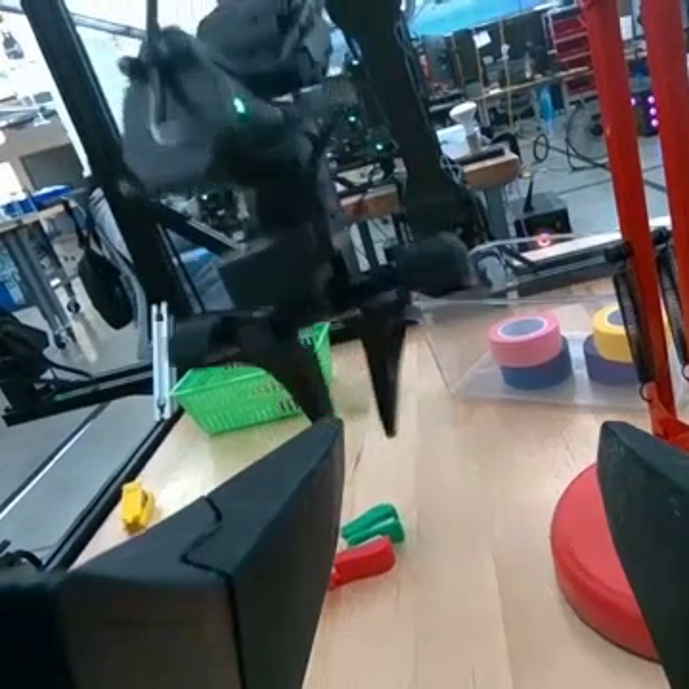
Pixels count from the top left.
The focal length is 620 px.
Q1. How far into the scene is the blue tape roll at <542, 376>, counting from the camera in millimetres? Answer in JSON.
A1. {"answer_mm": 497}

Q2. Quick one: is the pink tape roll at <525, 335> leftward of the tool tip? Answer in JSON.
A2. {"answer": false}

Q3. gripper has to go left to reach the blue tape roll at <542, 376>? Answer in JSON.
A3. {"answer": false}

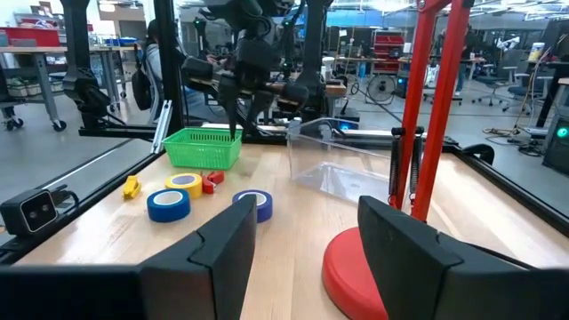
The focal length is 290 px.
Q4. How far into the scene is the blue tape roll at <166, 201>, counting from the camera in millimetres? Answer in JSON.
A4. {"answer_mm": 429}

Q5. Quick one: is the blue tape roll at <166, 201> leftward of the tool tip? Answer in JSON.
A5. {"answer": true}

